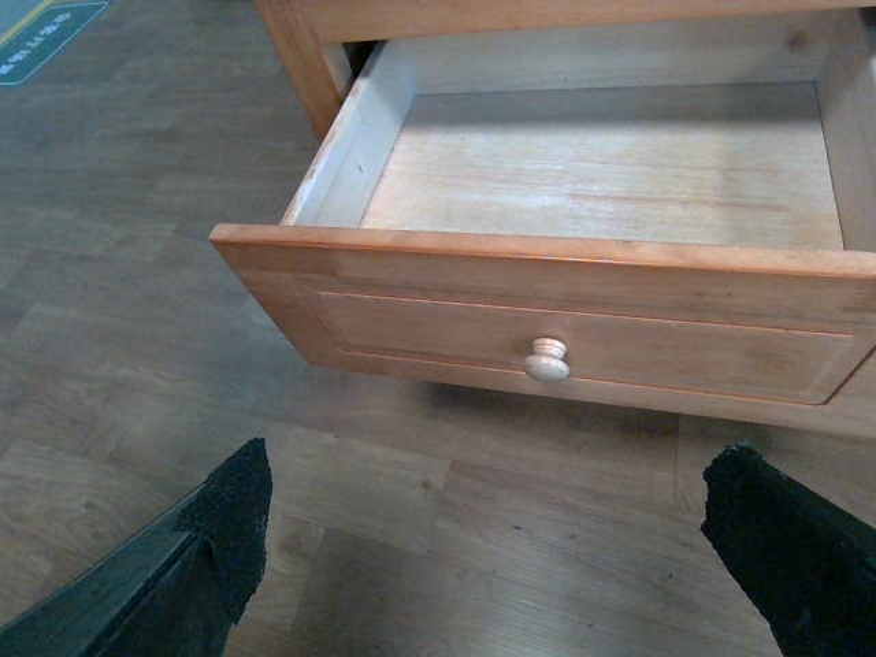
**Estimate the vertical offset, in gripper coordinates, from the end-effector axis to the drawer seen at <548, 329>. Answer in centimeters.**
down by 7.1

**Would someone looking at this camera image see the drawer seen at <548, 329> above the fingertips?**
yes

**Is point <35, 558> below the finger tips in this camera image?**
yes

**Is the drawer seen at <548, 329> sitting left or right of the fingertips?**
right

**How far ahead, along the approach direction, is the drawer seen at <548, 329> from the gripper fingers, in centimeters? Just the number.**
17.4

